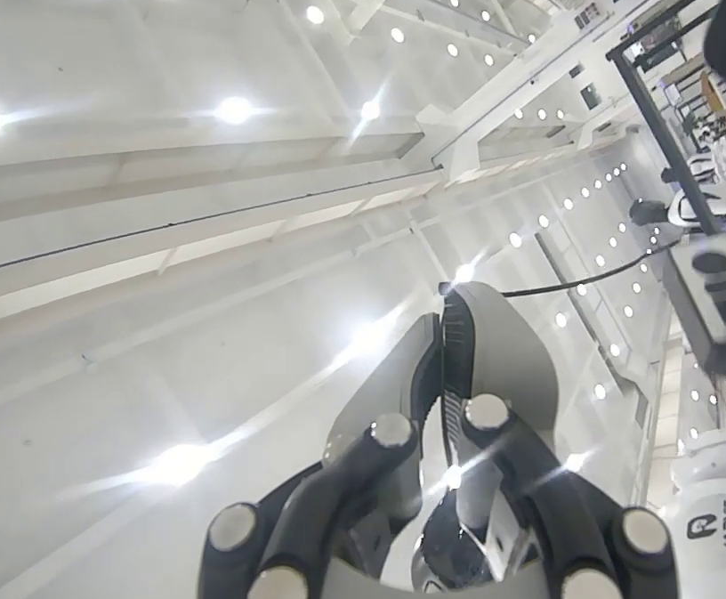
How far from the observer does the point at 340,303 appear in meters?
4.671

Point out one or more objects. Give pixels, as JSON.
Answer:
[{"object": "black zip tie", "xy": [564, 287]}]

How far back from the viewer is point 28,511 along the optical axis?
3070 mm

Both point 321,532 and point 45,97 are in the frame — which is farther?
point 45,97

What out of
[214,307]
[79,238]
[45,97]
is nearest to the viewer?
[45,97]

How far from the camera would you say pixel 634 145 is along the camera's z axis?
21.934 ft

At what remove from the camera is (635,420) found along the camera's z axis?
565.9cm

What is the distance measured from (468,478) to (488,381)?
22mm

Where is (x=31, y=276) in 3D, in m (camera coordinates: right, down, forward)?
(-2.244, -0.155, 3.196)

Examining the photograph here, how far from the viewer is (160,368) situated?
3795 millimetres

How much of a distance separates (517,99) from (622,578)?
240.79 inches

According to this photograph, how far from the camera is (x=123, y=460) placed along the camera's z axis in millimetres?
3487

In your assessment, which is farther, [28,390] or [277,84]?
[277,84]

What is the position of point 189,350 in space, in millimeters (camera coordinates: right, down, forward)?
(-1450, 448, 3933)

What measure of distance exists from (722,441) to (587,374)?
593.2 centimetres

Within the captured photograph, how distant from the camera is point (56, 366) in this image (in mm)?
3463

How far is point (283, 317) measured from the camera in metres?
4.360

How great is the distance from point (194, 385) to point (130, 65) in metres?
2.658
